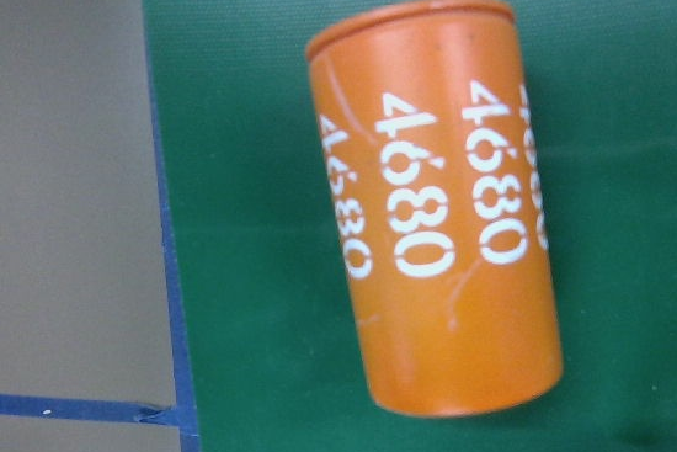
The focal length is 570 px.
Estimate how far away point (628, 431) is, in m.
0.151
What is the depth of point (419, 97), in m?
0.106
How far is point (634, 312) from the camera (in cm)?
14.6
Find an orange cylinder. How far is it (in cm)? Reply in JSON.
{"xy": [422, 108], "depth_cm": 10.6}
